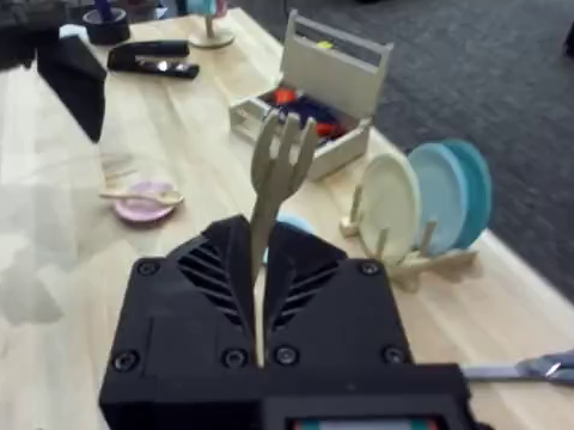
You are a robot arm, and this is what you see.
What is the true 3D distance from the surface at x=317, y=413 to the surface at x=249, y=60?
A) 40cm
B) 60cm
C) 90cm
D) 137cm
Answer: C)
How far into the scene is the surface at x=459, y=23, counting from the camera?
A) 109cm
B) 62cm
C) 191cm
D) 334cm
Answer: D)
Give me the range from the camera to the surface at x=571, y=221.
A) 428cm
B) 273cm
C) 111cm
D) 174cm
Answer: D)
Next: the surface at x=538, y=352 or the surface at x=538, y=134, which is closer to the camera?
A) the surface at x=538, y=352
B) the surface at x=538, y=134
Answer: A)
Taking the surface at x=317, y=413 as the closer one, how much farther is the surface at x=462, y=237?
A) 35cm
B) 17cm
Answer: A)
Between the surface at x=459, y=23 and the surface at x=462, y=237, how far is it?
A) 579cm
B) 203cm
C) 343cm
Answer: C)
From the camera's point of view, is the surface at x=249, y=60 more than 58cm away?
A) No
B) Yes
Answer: B)
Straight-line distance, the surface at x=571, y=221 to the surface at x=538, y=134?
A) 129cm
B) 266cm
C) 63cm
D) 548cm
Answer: C)
